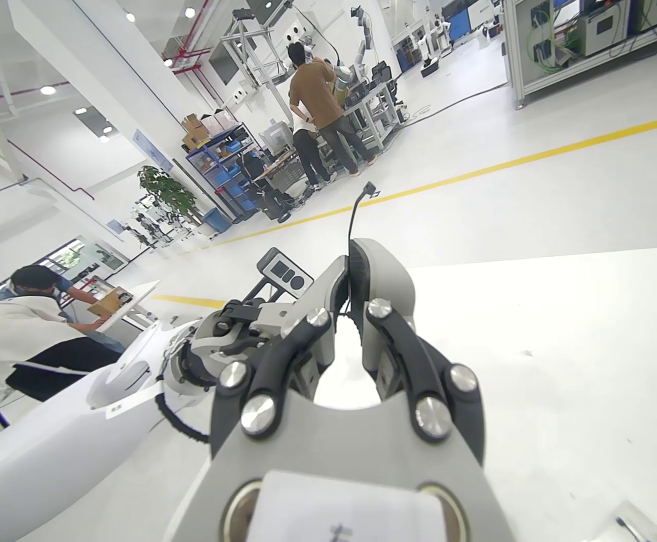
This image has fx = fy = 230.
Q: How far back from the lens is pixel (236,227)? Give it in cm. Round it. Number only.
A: 481
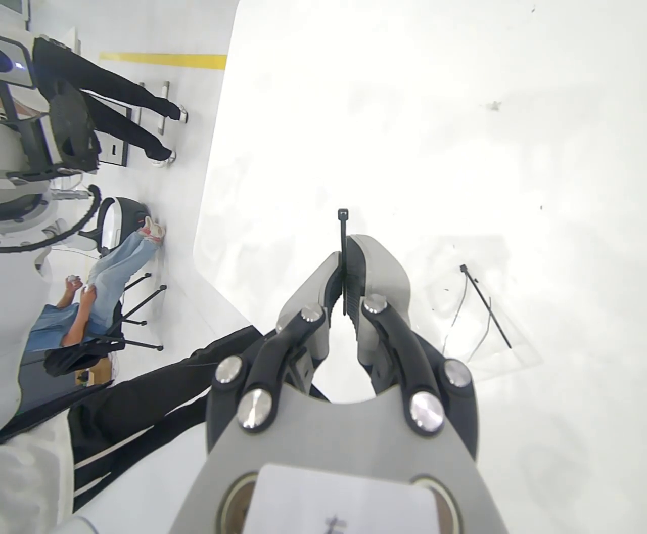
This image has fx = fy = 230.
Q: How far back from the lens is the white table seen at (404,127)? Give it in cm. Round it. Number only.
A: 26
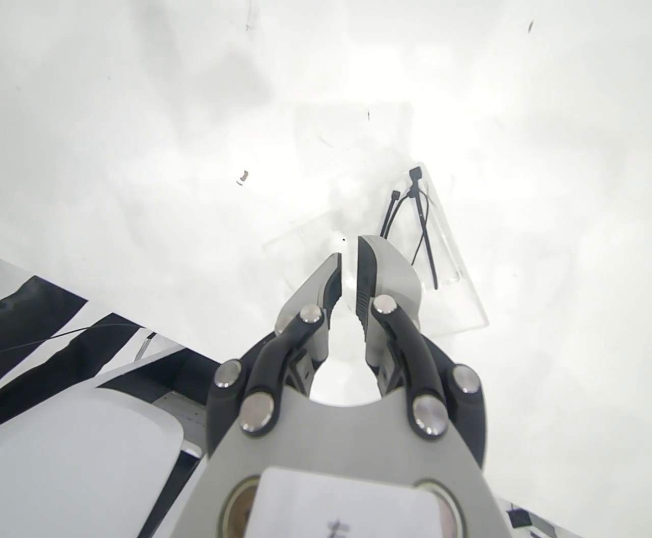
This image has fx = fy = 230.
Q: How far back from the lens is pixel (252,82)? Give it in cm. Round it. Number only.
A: 13
